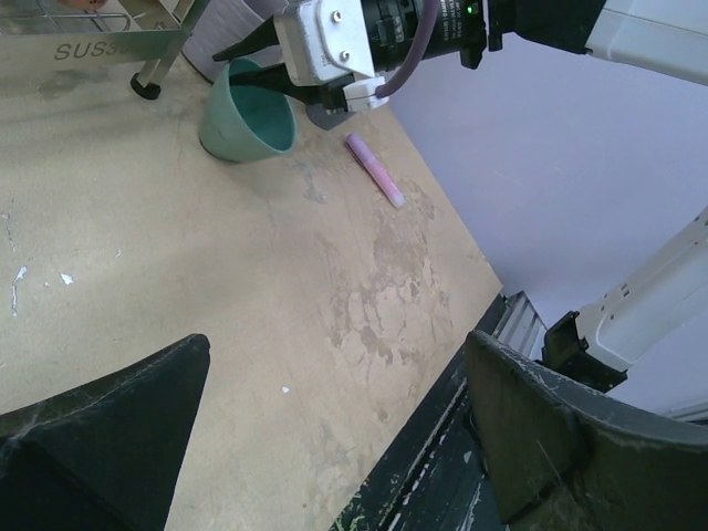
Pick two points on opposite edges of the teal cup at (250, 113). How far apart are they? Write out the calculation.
True size ≈ 7.9 cm
Edge pixels: (208, 101), (296, 126)
Size in the image = √((296 - 208)² + (126 - 101)²) = 91 px
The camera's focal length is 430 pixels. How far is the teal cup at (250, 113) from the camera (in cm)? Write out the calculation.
Distance = focal length × true size / size in the image = 430 × 7.9 / 91 = 37.3 cm
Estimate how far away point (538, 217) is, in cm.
73.5
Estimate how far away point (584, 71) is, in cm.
64.8
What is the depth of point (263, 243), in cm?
38.7
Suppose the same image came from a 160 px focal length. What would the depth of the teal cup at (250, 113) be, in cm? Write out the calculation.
Distance = focal length × true size / size in the image = 160 × 7.9 / 91 = 13.9 cm
